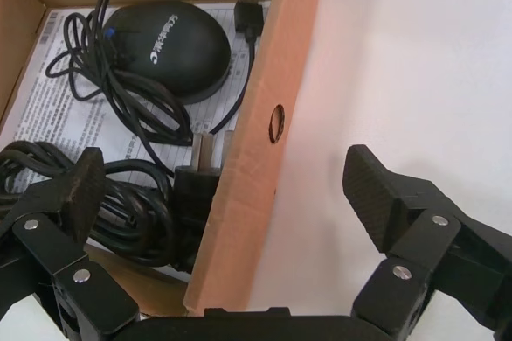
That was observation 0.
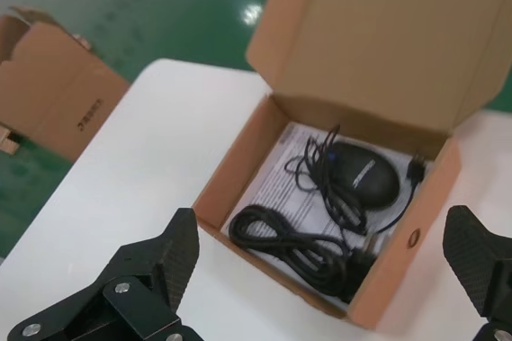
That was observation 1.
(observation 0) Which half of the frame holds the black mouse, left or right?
Left

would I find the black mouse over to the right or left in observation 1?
Right

